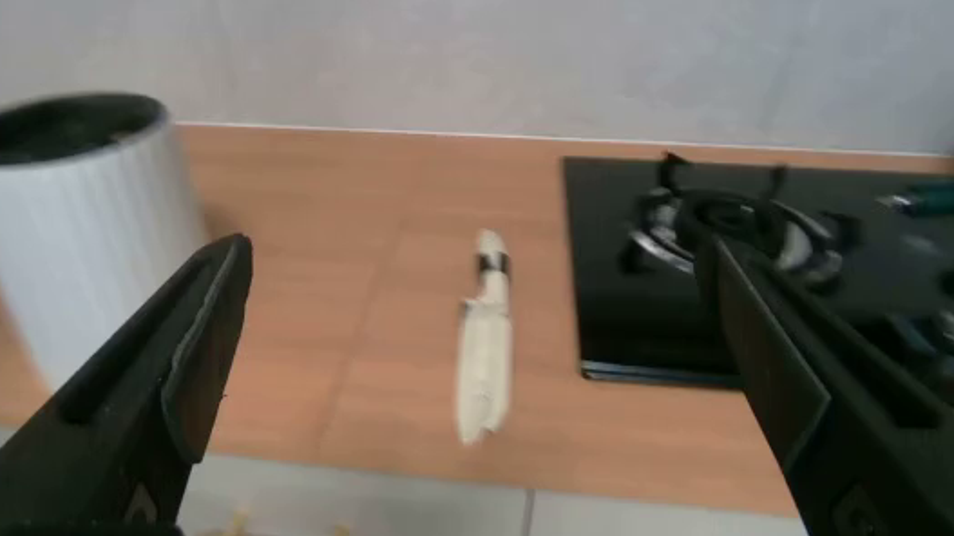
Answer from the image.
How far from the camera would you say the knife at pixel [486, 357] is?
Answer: 46.7 cm
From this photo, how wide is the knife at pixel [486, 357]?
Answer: 4.3 cm
